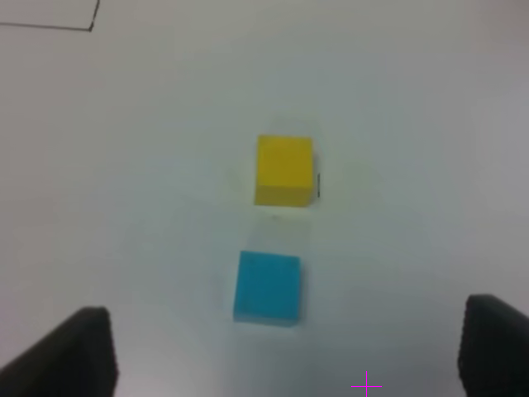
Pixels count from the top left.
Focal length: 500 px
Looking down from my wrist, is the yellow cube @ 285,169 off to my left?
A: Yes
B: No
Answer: B
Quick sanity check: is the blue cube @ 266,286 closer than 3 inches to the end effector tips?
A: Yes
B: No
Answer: B
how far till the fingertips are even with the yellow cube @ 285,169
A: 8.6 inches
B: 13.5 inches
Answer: A
